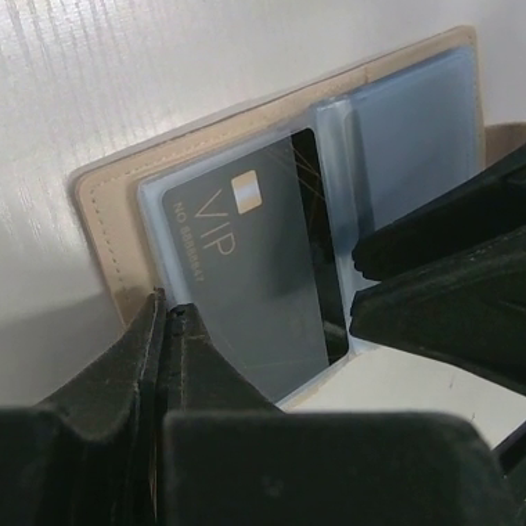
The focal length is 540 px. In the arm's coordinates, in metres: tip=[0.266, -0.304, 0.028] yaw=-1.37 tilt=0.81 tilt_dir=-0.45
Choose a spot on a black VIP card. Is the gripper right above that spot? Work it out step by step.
Black VIP card: pixel (247, 223)
Going straight down, the gripper lands at: (160, 304)
Offset right in the image ≈ 0.026 m
Offset up in the image ≈ 0.022 m
Image right, in the arm's axes = (cos(yaw), sin(yaw)) = (cos(-1.37), sin(-1.37)) = (0.199, -0.980)
Image up, in the arm's axes = (-sin(yaw), cos(yaw)) = (0.980, 0.199)
Move = offset right × image right + offset up × image up = 0.026 × (0.199, -0.980) + 0.022 × (0.980, 0.199) = (0.027, -0.021) m
Target = tip + move = (0.266, -0.304) + (0.027, -0.021) = (0.293, -0.325) m
Length of the move = √(0.027² + (-0.021)²) = 0.034 m
Lined up (within 0.02 m)? 0.034 ≥ 0.02, so no
